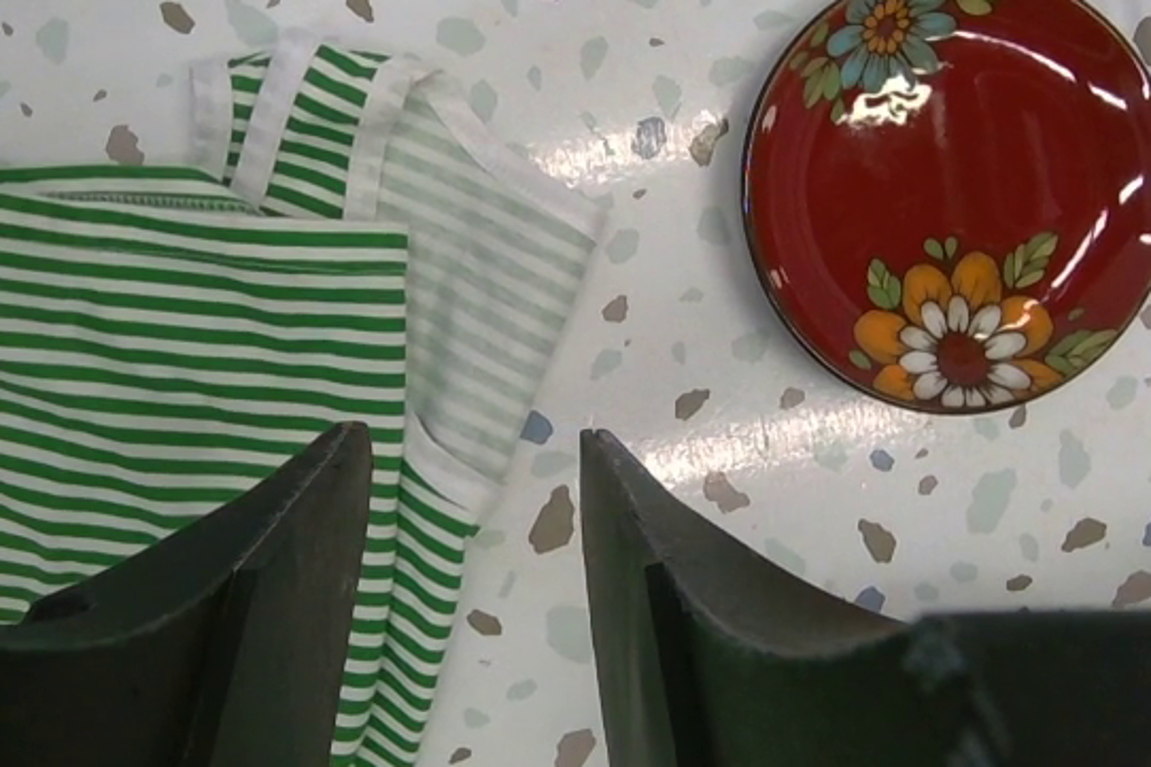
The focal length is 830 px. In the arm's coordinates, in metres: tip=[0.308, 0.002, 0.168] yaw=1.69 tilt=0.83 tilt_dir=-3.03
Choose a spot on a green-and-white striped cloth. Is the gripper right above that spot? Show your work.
Green-and-white striped cloth: at (319, 128)
Going straight down, the gripper lands at: (483, 371)
Error right in the image ≈ -0.056 m
Error up in the image ≈ 0.082 m
Image right, in the arm's axes = (cos(yaw), sin(yaw)) = (cos(1.69), sin(1.69)) = (-0.119, 0.993)
Image up, in the arm's axes = (-sin(yaw), cos(yaw)) = (-0.993, -0.119)
Move = error right × image right + error up × image up = -0.056 × (-0.119, 0.993) + 0.082 × (-0.993, -0.119) = (-0.075, -0.065) m
New position = tip + move = (0.308, 0.002) + (-0.075, -0.065) = (0.233, -0.063) m
Length of the move = √((-0.075)² + (-0.065)²) = 0.099 m
Lined up (within 0.02 m)? 0.099 ≥ 0.02, so no
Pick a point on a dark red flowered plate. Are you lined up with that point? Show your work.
Dark red flowered plate: at (960, 168)
Going straight down, the gripper lands at: (483, 371)
Error right in the image ≈ 0.175 m
Error up in the image ≈ 0.075 m
Image right, in the arm's axes = (cos(yaw), sin(yaw)) = (cos(1.69), sin(1.69)) = (-0.119, 0.993)
Image up, in the arm's axes = (-sin(yaw), cos(yaw)) = (-0.993, -0.119)
Move = error right × image right + error up × image up = 0.175 × (-0.119, 0.993) + 0.075 × (-0.993, -0.119) = (-0.095, 0.165) m
New position = tip + move = (0.308, 0.002) + (-0.095, 0.165) = (0.213, 0.167) m
Length of the move = √((-0.095)² + 0.165²) = 0.190 m
Lined up (within 0.02 m)? 0.190 ≥ 0.02, so no
